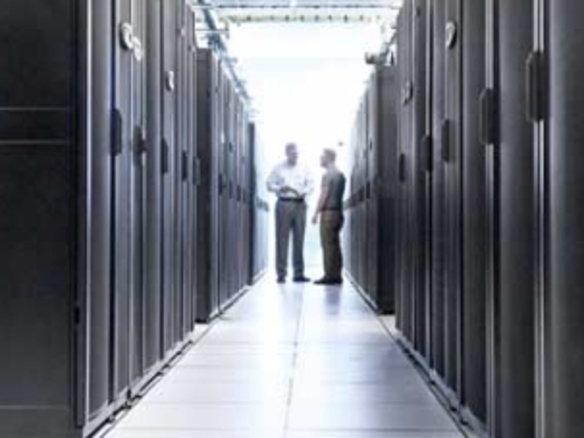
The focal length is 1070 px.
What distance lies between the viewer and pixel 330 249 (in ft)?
33.1

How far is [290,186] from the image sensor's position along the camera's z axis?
1070 cm

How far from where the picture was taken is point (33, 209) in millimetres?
2767

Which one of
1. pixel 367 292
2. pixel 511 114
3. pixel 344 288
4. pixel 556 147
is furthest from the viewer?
pixel 344 288

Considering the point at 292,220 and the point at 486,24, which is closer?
the point at 486,24

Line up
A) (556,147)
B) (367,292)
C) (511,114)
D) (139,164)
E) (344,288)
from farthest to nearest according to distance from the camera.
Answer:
(344,288), (367,292), (139,164), (511,114), (556,147)

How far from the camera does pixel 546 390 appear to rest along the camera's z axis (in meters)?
1.98

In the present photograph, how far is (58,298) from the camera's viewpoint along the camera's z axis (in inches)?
109

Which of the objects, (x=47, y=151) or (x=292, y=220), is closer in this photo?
(x=47, y=151)

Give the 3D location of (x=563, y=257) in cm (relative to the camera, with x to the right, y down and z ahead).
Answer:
(47, 7, 187)

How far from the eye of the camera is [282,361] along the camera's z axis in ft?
15.1

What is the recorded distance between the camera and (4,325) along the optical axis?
276cm

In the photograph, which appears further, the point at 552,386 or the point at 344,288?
the point at 344,288

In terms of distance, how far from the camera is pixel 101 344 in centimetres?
299

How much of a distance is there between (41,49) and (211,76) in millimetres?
3961

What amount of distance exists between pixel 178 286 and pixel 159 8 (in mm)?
1338

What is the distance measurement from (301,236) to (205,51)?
15.9ft

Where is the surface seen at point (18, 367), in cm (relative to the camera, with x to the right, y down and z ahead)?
(-71, 39, 276)

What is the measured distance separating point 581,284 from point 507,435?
0.77 meters

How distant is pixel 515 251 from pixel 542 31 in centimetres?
52

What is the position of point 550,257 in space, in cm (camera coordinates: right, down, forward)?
(48, 7, 198)

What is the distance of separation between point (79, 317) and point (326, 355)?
217 centimetres

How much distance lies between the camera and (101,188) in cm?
301
